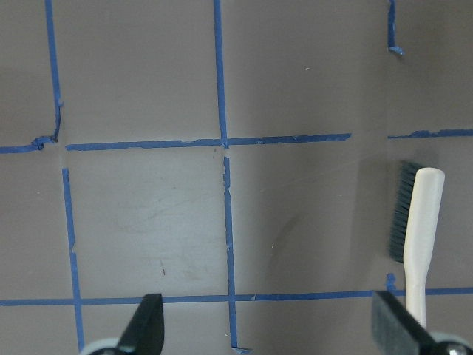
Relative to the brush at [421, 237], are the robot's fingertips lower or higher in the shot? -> The robot's fingertips are lower in the shot.
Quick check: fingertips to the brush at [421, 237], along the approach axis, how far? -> 29.9 centimeters.
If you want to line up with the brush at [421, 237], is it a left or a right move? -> Looks like right.
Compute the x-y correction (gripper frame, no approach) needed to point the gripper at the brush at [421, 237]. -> It's 23.2 centimeters right and 5.6 centimeters down.
